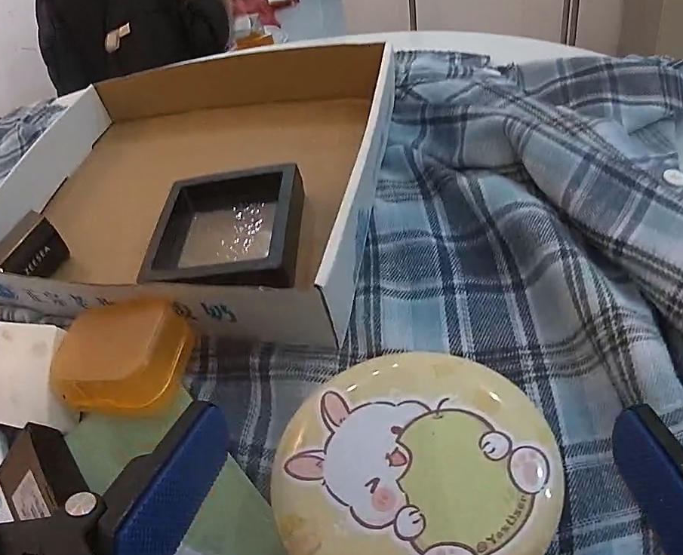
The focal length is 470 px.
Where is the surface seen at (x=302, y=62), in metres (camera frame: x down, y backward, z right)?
(-0.135, -0.271, -0.029)

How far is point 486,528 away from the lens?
0.278 feet

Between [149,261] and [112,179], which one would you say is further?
[112,179]

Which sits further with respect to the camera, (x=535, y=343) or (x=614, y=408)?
(x=535, y=343)

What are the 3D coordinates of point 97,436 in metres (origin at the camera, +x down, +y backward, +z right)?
(0.061, -0.156, -0.097)

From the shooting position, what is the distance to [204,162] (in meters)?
0.27

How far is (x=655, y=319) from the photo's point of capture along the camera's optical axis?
14.6 cm

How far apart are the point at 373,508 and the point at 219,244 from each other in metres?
0.15

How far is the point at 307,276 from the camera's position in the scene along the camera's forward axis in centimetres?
20.0

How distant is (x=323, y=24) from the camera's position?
2453 mm

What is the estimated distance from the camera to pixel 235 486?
0.14 metres

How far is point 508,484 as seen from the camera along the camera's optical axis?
9.0cm

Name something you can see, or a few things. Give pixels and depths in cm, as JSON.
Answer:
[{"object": "round yellow tin", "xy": [419, 486], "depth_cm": 9.4}]

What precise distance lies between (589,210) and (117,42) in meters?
1.46

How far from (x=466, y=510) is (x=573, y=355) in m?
0.09

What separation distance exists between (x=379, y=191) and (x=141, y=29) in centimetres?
133.8

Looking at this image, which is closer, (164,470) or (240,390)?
(164,470)

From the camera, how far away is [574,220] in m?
0.18
